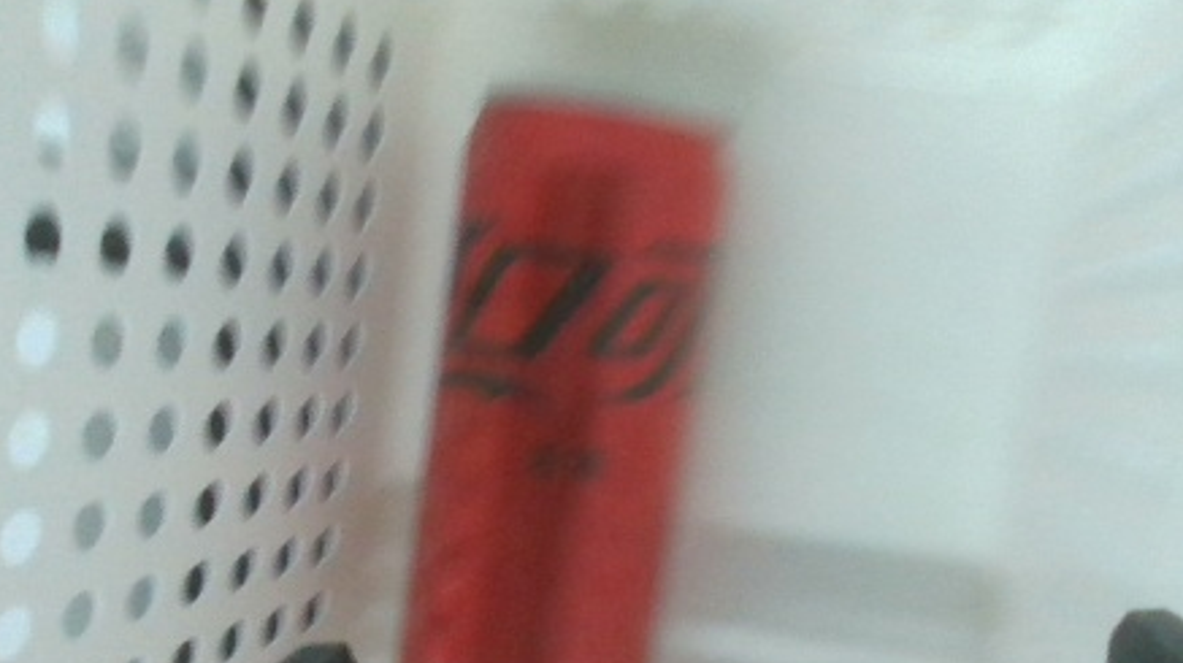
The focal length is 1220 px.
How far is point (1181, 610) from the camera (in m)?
0.288
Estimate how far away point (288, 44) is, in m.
0.246
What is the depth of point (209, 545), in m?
0.239
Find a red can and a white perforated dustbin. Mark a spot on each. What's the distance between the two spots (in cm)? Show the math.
Red can: pixel (564, 434), depth: about 23.6 cm
White perforated dustbin: pixel (142, 326), depth: about 21.2 cm
Offset across the image: about 7.2 cm
Depth offset = 23.6 - 21.2 = 2.4 cm
Distance = sqrt(offset across the image^2 + depth offset^2) = sqrt(7.2^2 + 2.4^2) = 7.6 cm
